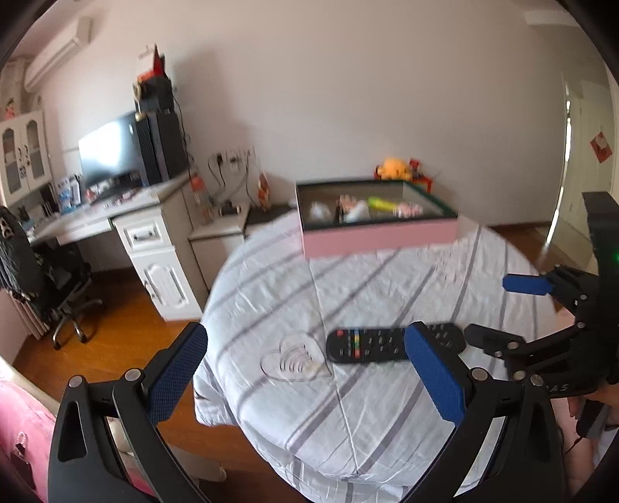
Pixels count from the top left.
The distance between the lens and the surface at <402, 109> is 122 cm.
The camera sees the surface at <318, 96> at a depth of 116 cm.
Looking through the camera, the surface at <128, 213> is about 86 cm away.
